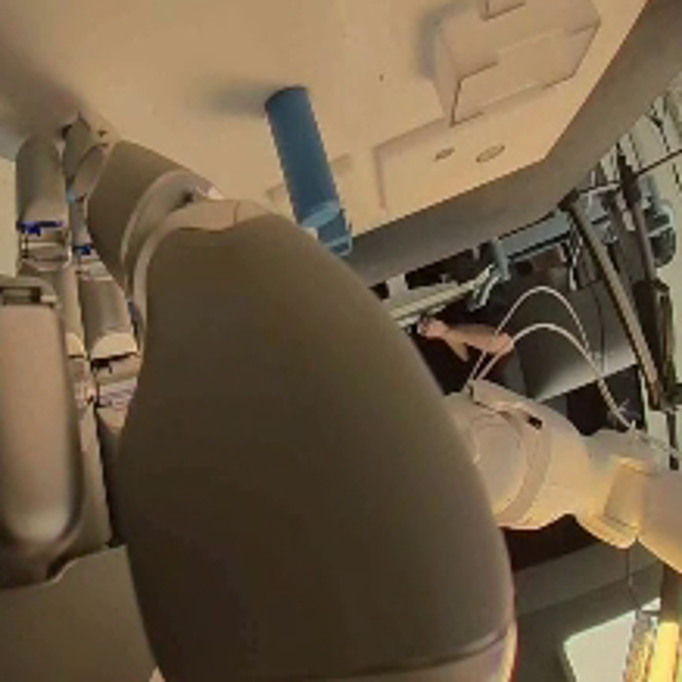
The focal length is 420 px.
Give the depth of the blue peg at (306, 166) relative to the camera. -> Roughly 5.3 inches.
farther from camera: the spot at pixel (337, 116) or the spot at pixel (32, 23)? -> The spot at pixel (337, 116).
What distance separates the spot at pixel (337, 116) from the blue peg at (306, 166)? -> Roughly 2.6 inches.
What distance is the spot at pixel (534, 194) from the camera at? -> Roughly 21.4 inches.
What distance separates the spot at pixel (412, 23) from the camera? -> Roughly 5.8 inches.
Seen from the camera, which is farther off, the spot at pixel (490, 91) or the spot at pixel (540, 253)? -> The spot at pixel (540, 253).
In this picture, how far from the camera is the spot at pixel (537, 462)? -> Roughly 16.2 inches.
